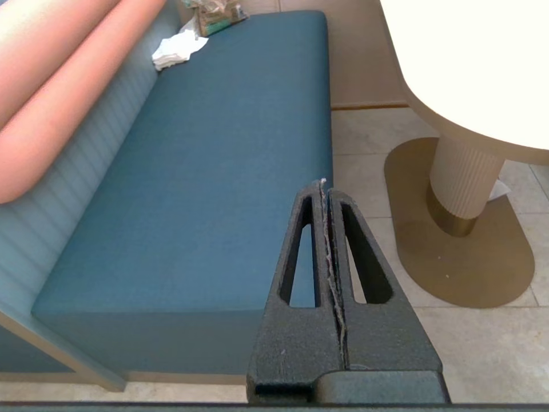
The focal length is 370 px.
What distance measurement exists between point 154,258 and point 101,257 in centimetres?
9.8

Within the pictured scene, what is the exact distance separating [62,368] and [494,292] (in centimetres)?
113.6

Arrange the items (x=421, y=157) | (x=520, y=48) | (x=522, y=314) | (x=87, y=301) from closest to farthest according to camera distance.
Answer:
1. (x=520, y=48)
2. (x=87, y=301)
3. (x=522, y=314)
4. (x=421, y=157)

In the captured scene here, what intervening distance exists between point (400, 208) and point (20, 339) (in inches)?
43.41

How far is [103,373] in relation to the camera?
2.688ft

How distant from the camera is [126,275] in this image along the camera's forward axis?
0.616 m

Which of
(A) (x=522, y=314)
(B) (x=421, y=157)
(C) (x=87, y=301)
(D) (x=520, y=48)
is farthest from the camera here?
(B) (x=421, y=157)

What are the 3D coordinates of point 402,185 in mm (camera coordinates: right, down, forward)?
(465, -74, 1345)

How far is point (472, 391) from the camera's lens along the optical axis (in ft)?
2.873

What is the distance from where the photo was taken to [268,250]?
606 mm

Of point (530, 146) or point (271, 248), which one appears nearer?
point (530, 146)

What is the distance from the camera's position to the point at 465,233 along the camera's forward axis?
45.80 inches

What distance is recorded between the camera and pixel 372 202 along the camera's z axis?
1.314 m

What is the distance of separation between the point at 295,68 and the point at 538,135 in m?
0.766

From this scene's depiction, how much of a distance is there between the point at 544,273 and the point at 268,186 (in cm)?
92.8

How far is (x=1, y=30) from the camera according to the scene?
1.909ft

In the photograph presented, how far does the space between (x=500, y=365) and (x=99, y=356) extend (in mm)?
932

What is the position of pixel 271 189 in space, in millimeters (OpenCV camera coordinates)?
(-4, -31, 702)

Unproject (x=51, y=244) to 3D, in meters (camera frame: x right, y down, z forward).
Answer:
(-0.384, 0.066, 0.654)

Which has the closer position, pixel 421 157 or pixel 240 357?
pixel 240 357

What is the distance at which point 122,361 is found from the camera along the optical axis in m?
0.790

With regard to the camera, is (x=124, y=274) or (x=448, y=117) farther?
(x=124, y=274)

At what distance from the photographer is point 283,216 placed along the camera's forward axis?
0.655 meters
